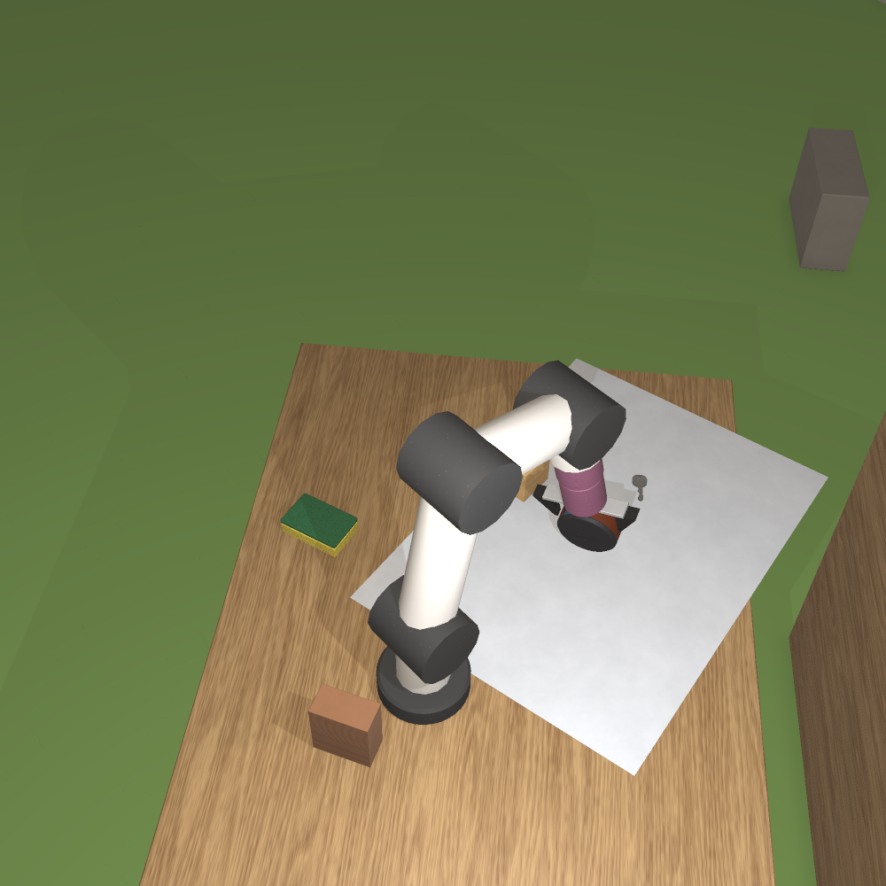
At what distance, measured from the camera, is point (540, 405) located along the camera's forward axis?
1279mm

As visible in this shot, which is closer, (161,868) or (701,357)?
(161,868)

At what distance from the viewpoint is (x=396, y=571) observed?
157.4 cm

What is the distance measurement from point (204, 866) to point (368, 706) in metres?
0.258

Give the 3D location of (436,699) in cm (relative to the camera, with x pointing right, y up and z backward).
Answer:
(-0.8, -31.9, -139.8)

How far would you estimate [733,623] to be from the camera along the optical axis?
1522 millimetres

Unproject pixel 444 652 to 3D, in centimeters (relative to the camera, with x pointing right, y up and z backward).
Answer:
(0.2, -24.6, -131.6)

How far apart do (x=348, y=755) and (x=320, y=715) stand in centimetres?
8.3

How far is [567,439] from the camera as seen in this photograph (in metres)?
1.287

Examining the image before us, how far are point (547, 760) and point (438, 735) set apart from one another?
138 mm

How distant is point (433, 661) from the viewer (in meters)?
1.309

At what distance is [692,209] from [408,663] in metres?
2.442

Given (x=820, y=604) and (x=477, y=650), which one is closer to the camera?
(x=477, y=650)

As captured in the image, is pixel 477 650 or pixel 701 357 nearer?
pixel 477 650

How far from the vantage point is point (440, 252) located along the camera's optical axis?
10.685 ft

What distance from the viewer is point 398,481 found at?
5.542ft

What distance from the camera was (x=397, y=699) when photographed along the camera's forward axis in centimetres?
139.8

